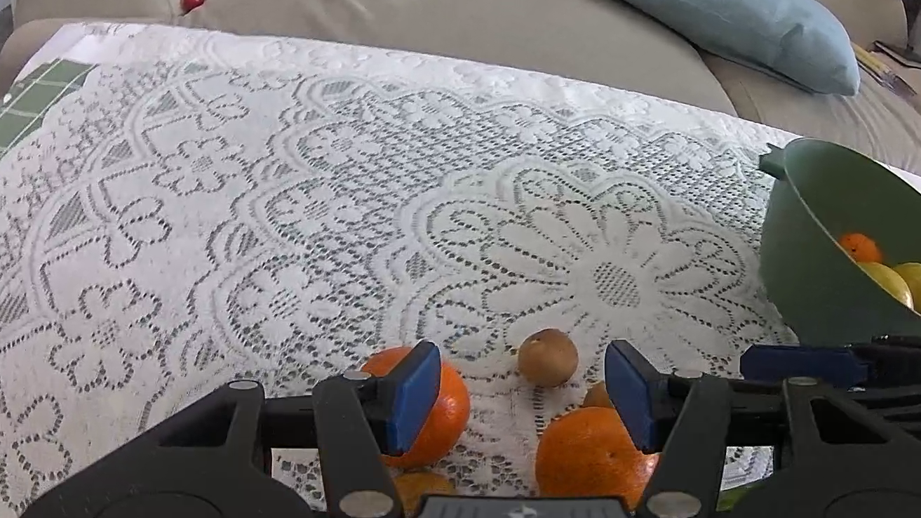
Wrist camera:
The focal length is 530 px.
Query: Tell me how wide the small brown fruit near (548,356) is. In inches, please.
Result: 1.1in wide.
Query: The small brown fruit near (548,356) from the blue pillow near (738,14), distance in inches?
Result: About 26.1in, straight-line.
Query: how far away is the green bowl from the camera in this shot
In inches, please.
Result: 14.3in.
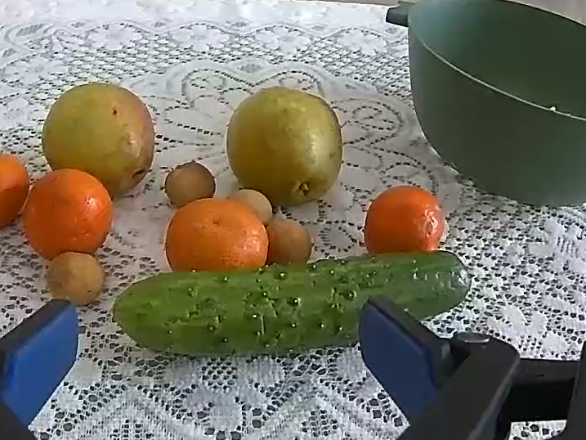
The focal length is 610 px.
Query: Tell me how wide the cucumber is. In inches, please.
Result: 1.4in wide.
Query: The green bowl near (570,96) from the cucumber near (279,306), distance in inches?
Result: About 13.4in, straight-line.
Query: how far away is the cucumber from the camera in this shot
In inches, please.
Result: 9.5in.
